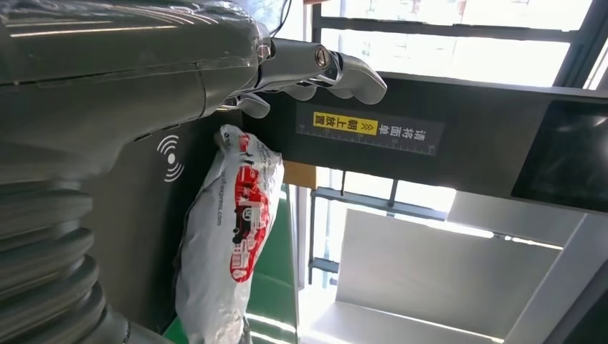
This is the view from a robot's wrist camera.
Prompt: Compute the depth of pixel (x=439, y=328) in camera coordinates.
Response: 2.16 m

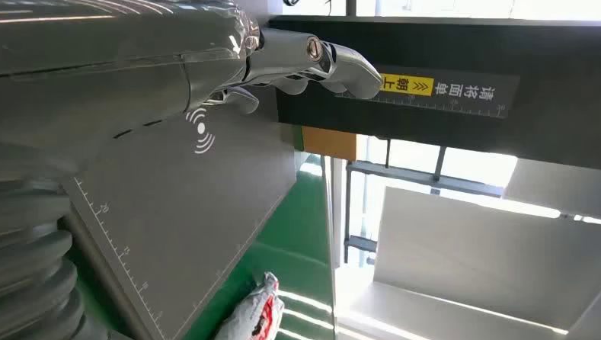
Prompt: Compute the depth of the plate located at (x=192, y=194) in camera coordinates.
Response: 0.29 m

